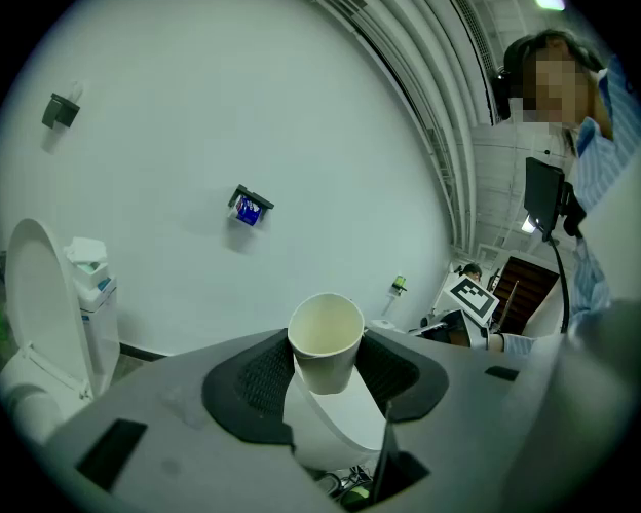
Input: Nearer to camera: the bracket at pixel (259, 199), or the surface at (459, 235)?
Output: The bracket at pixel (259, 199)
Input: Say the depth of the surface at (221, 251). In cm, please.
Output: 66.2 cm
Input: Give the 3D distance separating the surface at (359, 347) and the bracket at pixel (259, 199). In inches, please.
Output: 25.9 in
